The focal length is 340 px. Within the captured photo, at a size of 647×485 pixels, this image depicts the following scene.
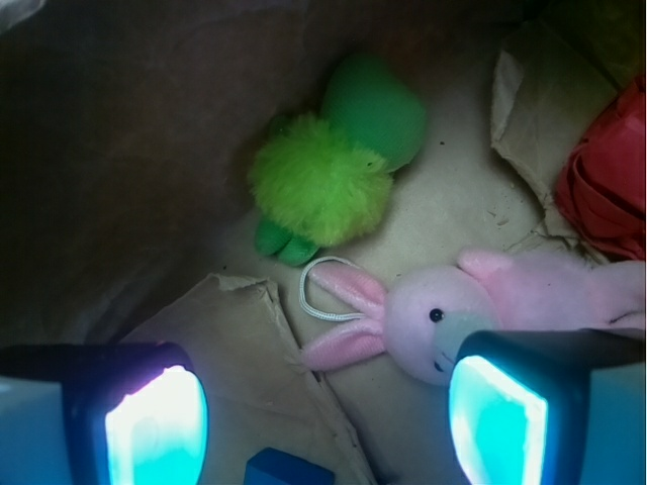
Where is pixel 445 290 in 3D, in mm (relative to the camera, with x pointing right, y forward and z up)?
(37, 89, -12)

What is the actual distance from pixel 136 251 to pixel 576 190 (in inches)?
5.46

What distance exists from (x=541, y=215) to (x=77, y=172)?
0.139 m

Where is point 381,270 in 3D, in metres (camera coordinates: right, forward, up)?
(0.026, 0.119, -0.008)

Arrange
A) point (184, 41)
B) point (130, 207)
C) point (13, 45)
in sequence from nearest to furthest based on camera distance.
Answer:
point (13, 45), point (184, 41), point (130, 207)

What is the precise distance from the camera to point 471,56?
11.3 cm

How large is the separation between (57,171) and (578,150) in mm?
135

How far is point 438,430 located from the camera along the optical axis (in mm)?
107

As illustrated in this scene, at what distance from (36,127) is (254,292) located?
3.12 inches

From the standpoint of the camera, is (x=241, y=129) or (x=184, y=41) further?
(x=241, y=129)

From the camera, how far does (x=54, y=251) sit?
9.1 cm

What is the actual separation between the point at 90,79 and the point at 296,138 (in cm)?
5.2

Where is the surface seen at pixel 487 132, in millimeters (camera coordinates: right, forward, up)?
(63, 113, 40)

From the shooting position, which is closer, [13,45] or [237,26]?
[13,45]

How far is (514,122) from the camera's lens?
10.1 cm

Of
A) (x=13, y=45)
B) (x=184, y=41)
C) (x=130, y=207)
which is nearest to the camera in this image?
(x=13, y=45)

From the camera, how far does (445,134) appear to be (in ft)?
0.382

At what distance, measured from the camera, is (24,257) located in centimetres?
8.4

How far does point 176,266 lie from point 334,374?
72 millimetres

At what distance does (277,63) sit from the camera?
0.093 meters

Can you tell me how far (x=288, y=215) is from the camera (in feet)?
0.321

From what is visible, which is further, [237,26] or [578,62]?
[578,62]

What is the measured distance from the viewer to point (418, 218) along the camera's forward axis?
0.117 m
